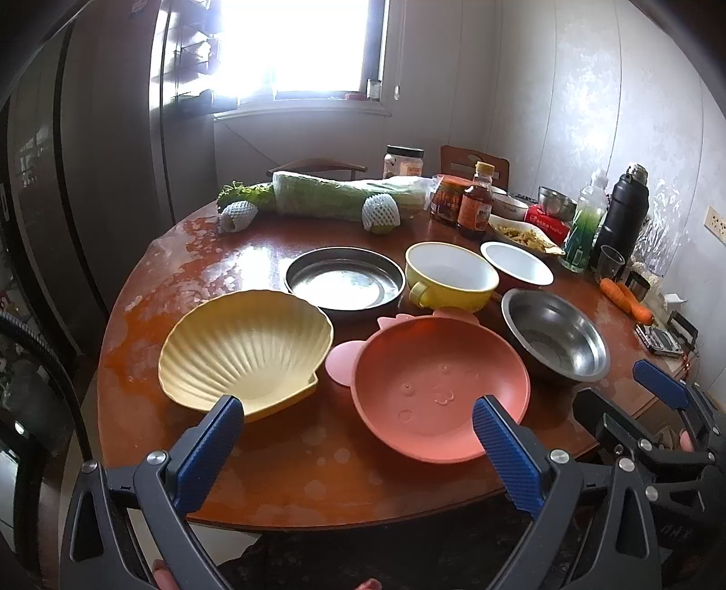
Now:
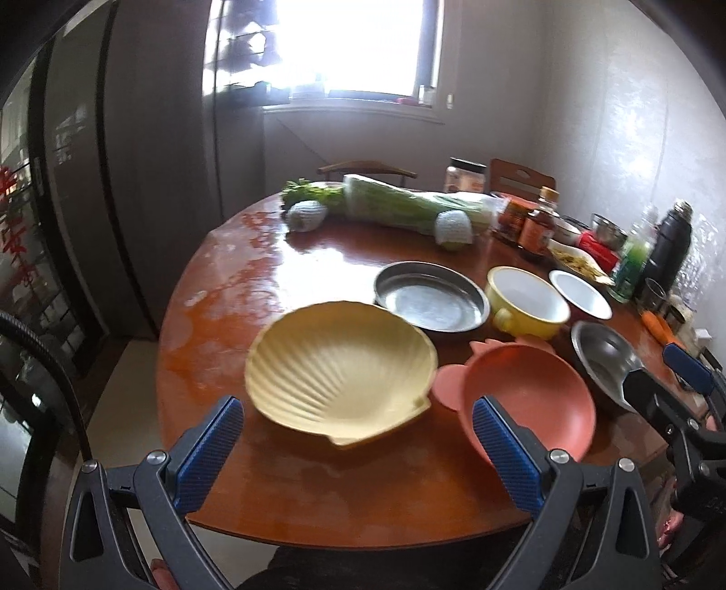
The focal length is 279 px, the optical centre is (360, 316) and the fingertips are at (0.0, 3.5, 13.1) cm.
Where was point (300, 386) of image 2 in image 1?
[208, 372]
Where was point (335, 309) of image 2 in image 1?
[244, 298]
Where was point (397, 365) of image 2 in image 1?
[300, 345]
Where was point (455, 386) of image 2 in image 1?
[350, 362]
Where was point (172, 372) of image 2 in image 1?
[108, 369]
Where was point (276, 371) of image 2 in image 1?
[188, 360]
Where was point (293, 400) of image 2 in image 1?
[201, 385]
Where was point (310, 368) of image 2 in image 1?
[219, 354]
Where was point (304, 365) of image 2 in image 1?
[214, 352]
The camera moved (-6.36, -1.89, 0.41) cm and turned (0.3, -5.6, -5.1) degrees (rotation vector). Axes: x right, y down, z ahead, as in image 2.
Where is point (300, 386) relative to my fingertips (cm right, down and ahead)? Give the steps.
In image 1: (208, 372)
Lens distortion: too large to triangulate
Depth by eye ≈ 21.5 cm
Right of the camera ≈ -4.8 cm
Down from the camera ≈ 5.6 cm
Offset = (right, down, depth) − fingertips = (-4.8, 5.6, 21.5) − (0.0, 3.5, 13.1) = (-4.8, 2.1, 8.4) cm
Between the fingers? no
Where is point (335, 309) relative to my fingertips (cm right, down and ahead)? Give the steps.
In image 1: (244, 298)
Lens distortion: too large to triangulate
Depth by eye ≈ 26.5 cm
Right of the camera = (x − centre x) × depth / focal length = (335 − 360) × 26.5 / 279 = -2.4 cm
Down from the camera = (y − centre y) × depth / focal length = (309 − 316) × 26.5 / 279 = -0.7 cm
Offset = (right, down, depth) − fingertips = (-2.4, -0.7, 26.5) − (0.0, 3.5, 13.1) = (-2.4, -4.2, 13.4) cm
Between the fingers? no
